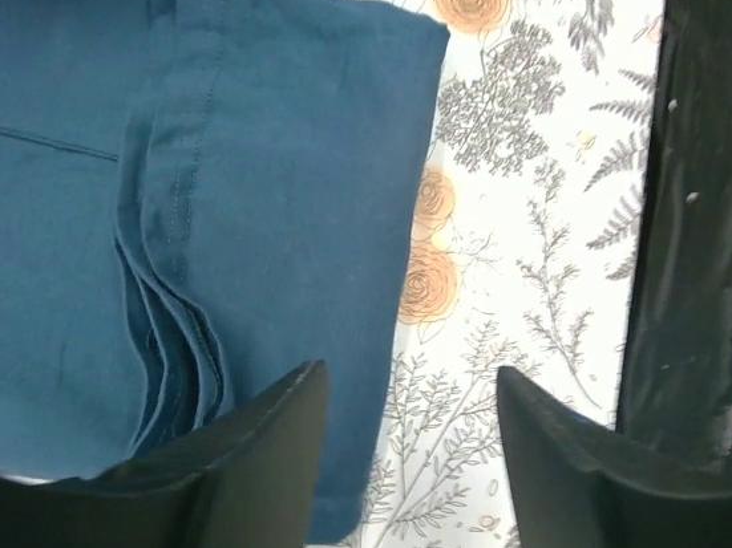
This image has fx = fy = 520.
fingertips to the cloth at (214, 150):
14 centimetres
